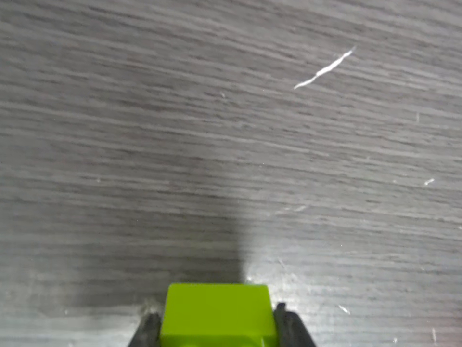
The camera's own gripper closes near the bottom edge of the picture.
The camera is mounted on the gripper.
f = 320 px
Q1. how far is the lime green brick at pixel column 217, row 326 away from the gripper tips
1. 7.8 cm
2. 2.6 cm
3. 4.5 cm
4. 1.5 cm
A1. 4.

